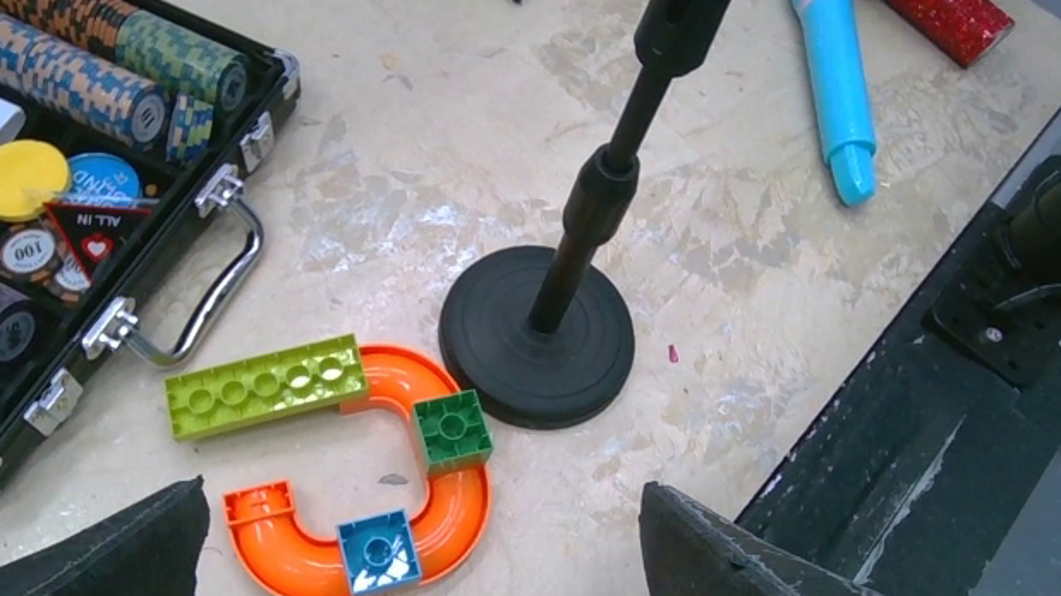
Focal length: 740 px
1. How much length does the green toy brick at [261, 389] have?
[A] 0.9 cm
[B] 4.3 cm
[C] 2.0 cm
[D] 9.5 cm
D
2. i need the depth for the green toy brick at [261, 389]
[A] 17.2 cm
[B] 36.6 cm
B
